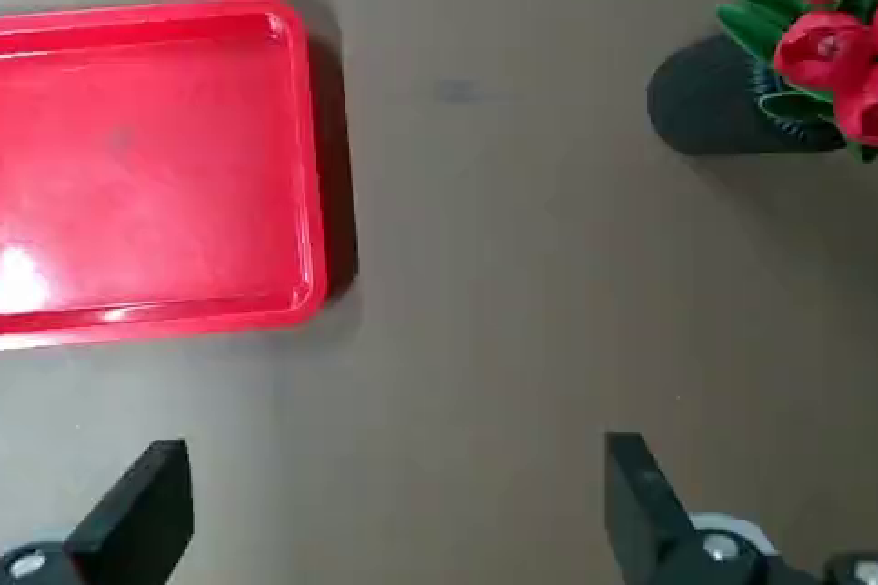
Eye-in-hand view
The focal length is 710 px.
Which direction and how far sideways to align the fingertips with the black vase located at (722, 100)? 189 millimeters right.
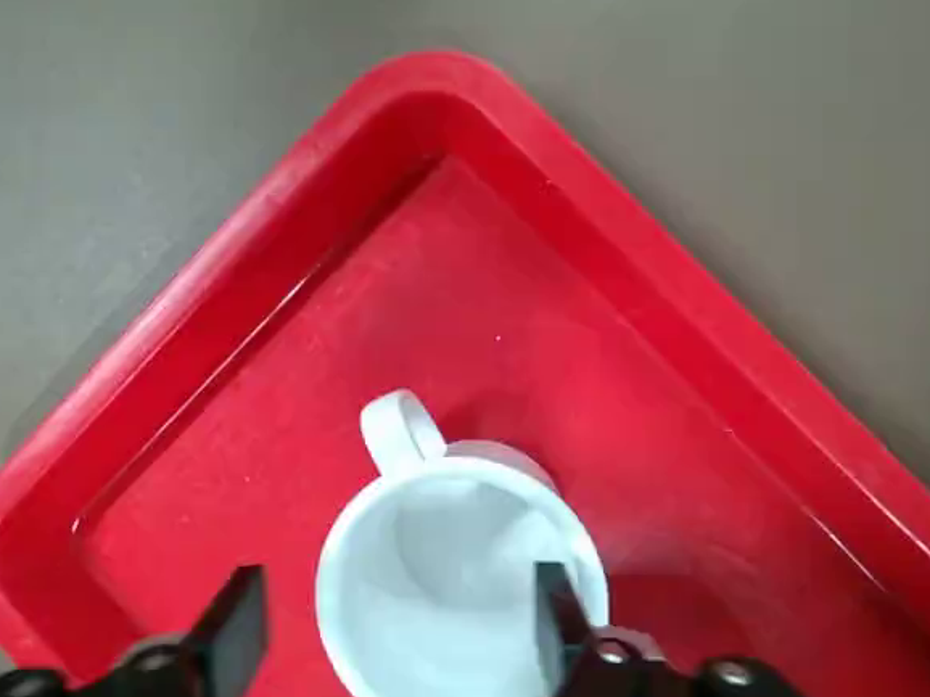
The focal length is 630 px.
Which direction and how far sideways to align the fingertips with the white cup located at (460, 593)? 16 millimeters right.
